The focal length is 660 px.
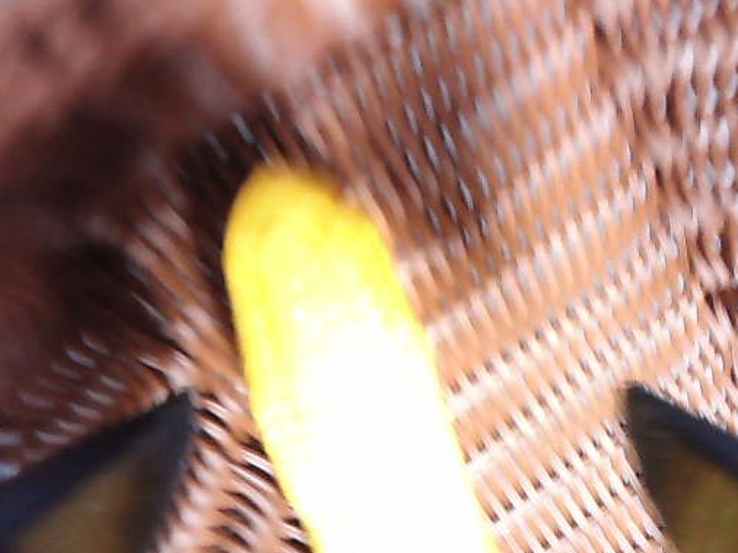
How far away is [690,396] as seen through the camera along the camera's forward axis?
207mm

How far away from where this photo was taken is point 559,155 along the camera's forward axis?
196mm

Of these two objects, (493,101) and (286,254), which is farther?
(493,101)

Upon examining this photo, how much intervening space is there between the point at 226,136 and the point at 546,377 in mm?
119

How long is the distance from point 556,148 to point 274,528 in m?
0.147

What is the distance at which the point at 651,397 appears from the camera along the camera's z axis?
0.121 m

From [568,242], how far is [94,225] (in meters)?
0.138

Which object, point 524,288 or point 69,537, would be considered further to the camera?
point 524,288

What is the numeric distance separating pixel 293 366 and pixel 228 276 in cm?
2.9

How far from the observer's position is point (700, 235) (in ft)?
0.662

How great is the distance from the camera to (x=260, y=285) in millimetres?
161

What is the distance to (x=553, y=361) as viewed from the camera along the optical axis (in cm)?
20.1

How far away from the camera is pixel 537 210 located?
0.644 feet

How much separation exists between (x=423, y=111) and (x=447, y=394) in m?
0.085

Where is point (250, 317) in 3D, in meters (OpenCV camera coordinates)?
(-0.029, 0.010, 0.163)

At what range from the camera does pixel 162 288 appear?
0.196m

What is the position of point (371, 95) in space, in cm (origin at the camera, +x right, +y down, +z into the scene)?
(0.1, -5.2, 18.9)

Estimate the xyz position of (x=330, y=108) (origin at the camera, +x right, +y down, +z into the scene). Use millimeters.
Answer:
(-11, -48, 189)

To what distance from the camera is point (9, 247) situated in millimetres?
183

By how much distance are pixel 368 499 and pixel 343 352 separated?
1.48 inches

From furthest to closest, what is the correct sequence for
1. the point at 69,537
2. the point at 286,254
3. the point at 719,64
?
the point at 719,64
the point at 286,254
the point at 69,537

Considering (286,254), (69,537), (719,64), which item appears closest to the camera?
(69,537)

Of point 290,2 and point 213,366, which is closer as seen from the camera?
point 290,2
